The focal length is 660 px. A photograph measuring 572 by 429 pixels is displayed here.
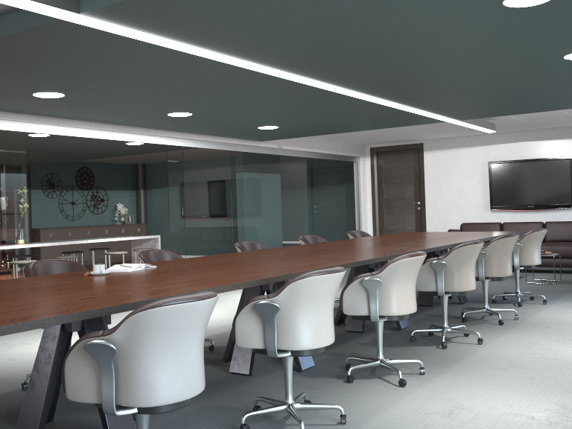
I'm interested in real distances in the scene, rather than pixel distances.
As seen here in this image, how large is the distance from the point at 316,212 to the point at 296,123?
3.61m

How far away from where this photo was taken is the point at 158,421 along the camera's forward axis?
3306 millimetres

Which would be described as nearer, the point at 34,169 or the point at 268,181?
the point at 268,181

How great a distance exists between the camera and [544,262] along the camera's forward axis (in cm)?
958

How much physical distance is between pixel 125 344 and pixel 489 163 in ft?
32.4

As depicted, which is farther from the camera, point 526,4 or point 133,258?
point 133,258

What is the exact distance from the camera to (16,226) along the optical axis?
6.25m

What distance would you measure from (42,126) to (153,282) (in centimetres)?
395

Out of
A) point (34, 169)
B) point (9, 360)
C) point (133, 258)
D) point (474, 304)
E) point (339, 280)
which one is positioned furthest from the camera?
point (34, 169)

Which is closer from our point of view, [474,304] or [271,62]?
[271,62]

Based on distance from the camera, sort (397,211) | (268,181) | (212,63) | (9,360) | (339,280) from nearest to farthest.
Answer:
1. (339,280)
2. (212,63)
3. (9,360)
4. (268,181)
5. (397,211)

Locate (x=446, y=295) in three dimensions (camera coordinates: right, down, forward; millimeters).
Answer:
(1171, 590, 4893)

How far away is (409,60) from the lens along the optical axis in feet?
15.0

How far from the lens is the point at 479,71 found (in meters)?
5.05

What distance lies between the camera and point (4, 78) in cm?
459

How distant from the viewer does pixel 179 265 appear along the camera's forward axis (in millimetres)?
4167

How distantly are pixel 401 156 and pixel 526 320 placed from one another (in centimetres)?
660

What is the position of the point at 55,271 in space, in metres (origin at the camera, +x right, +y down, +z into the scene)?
(-1.50, 0.37, 4.25)

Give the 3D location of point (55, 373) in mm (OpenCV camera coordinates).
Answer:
(-1032, 712, 2929)

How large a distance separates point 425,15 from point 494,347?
253 cm

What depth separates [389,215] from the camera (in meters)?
12.3

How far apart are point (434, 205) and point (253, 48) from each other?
8329 millimetres

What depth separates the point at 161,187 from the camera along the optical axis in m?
15.4
